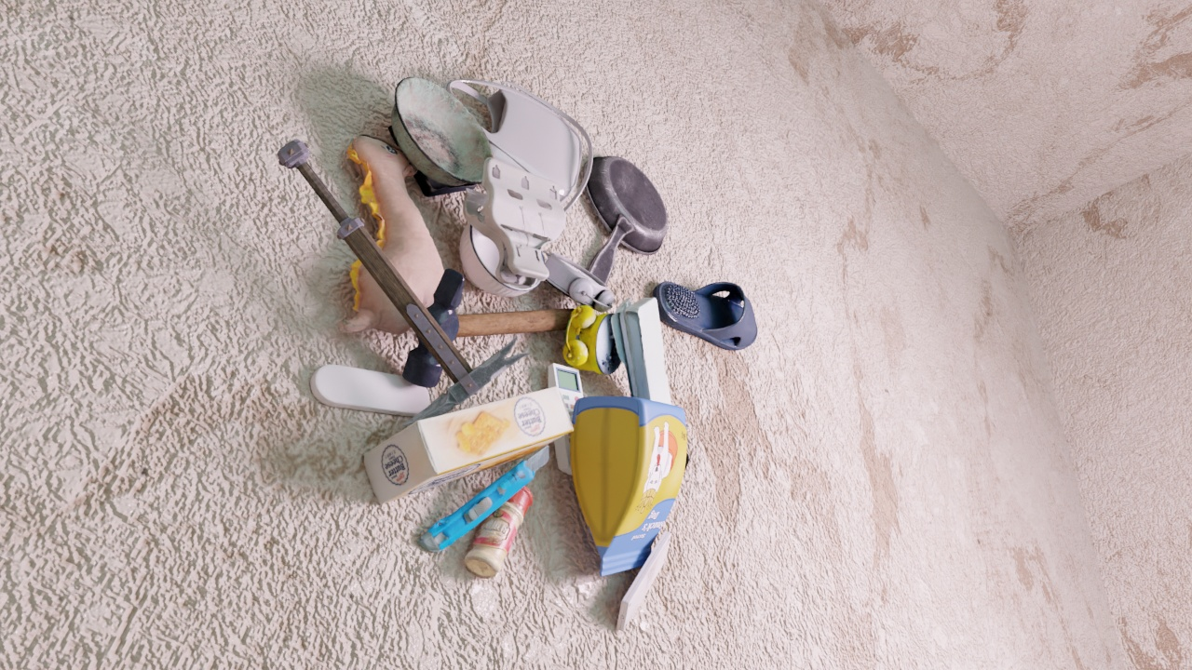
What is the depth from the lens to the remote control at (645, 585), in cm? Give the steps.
Edge pixels: (669, 532), (617, 630)
True size across the line of sight ≈ 13.6 cm
Size in pixels = √((669 - 617)² + (630 - 532)²) = 111 px
Focal length ≈ 850 px
Distance = focal length × true size / size in pixels = 850 × 13.6 / 111 = 104.1 cm
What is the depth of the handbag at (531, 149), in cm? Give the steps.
Edge pixels: (452, 80), (588, 180)
True size across the line of sight ≈ 23.6 cm
Size in pixels = √((588 - 452)² + (180 - 80)²) = 169 px
Distance = focal length × true size / size in pixels = 850 × 23.6 / 169 = 118.7 cm
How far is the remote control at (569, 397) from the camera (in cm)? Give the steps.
Edge pixels: (560, 364), (570, 475)
True size across the line of sight ≈ 14.2 cm
Size in pixels = √((570 - 560)² + (475 - 364)²) = 111 px
Distance = focal length × true size / size in pixels = 850 × 14.2 / 111 = 108.7 cm
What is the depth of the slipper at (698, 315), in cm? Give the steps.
Edge pixels: (659, 314), (754, 315)
True size across the line of sight ≈ 15.7 cm
Size in pixels = √((754 - 659)² + (315 - 314)²) = 95 px
Distance = focal length × true size / size in pixels = 850 × 15.7 / 95 = 140.5 cm
